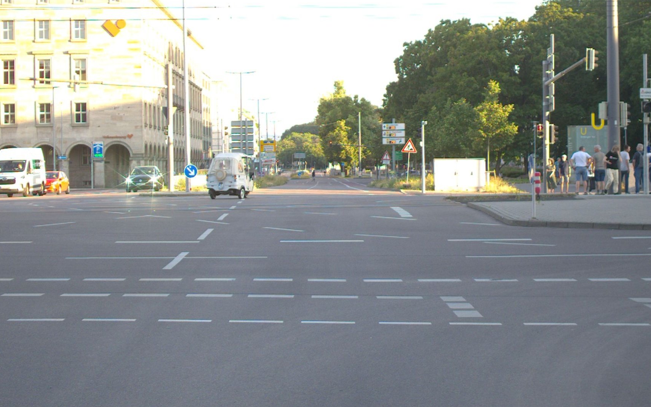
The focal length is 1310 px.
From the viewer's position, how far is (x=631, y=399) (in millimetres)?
8722

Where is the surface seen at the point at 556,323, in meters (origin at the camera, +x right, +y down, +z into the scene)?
(2.21, 1.14, 12.52)

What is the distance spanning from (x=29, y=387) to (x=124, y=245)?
13530mm

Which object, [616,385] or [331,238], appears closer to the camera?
[616,385]

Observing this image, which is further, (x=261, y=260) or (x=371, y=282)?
(x=261, y=260)

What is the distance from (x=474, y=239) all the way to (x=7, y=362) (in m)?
14.0

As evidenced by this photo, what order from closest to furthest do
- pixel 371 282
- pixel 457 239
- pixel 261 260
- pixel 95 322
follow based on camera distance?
pixel 95 322 < pixel 371 282 < pixel 261 260 < pixel 457 239

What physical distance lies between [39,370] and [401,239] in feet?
45.5

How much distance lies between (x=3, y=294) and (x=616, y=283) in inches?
290

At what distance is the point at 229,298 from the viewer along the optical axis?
571 inches

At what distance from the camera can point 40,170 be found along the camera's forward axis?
7054cm

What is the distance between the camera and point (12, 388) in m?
8.86

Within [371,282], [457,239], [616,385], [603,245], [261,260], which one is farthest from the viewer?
[457,239]

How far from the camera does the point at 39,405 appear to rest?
27.3 feet

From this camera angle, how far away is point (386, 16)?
39.1 metres

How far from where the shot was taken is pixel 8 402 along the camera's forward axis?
8353 mm

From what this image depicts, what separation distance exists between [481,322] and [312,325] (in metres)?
1.65

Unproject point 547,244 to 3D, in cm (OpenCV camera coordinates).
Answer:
(369, 68, 2174)

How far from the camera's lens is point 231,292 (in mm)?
15034

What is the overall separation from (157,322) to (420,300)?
11.2 ft

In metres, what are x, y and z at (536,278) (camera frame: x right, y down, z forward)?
(2.71, 0.95, 16.80)

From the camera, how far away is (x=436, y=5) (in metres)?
36.3
